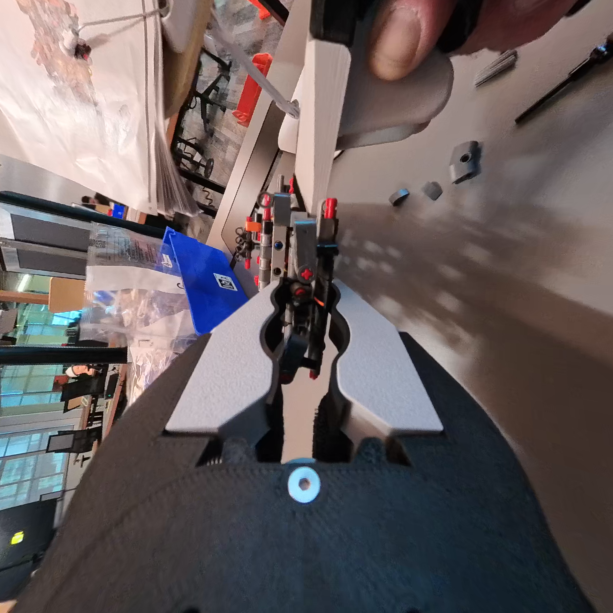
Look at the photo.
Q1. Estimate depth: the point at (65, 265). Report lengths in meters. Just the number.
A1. 0.596

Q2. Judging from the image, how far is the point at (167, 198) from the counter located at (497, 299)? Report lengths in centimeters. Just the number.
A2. 30.0

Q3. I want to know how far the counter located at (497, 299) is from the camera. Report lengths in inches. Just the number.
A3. 6.3

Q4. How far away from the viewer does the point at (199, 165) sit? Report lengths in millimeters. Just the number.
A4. 3277

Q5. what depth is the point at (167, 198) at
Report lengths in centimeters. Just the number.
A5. 26.3

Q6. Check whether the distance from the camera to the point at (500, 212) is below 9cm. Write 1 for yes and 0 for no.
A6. 0

